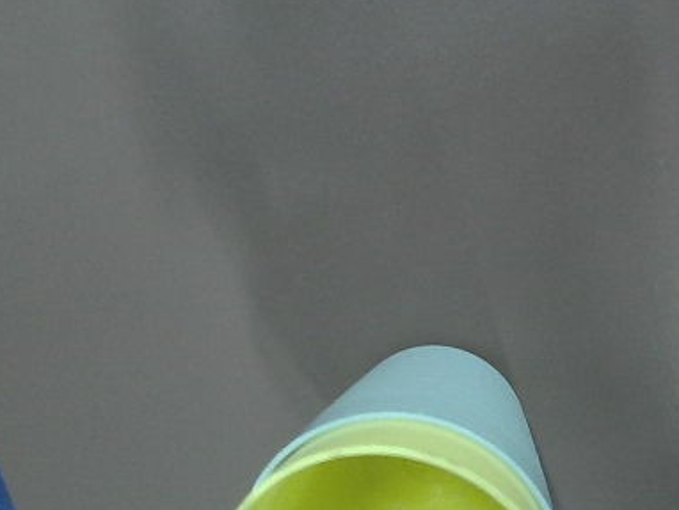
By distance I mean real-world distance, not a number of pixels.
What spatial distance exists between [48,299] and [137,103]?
0.255ft

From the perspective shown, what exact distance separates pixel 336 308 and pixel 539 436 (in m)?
0.08

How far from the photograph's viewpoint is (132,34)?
27.4 cm

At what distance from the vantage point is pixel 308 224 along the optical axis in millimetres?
274

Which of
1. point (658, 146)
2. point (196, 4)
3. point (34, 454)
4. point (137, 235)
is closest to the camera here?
point (658, 146)

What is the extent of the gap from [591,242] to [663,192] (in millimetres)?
27

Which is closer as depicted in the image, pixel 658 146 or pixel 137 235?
pixel 658 146

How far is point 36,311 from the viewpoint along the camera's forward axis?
0.993 ft

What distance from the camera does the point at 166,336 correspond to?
0.29m

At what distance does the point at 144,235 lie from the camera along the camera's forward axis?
0.943 feet

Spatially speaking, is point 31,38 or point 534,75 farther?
point 31,38

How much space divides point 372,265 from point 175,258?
68mm

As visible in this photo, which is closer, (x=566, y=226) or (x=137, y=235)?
(x=566, y=226)

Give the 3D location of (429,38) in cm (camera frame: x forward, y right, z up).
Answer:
(25.3, 2.8, 6.8)

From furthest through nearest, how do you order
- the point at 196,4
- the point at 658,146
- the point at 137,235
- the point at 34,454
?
the point at 34,454
the point at 137,235
the point at 196,4
the point at 658,146

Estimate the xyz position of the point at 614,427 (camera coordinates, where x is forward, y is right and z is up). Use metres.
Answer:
(0.263, 0.089, -0.056)

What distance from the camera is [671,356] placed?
0.26m

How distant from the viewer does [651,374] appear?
0.844 feet

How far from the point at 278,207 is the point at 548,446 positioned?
0.12m

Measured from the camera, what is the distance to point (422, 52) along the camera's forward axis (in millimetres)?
254

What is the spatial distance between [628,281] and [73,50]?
19.6 centimetres

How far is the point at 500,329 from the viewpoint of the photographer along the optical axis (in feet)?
0.87

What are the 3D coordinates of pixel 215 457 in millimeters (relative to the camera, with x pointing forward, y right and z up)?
(298, -43, -71)
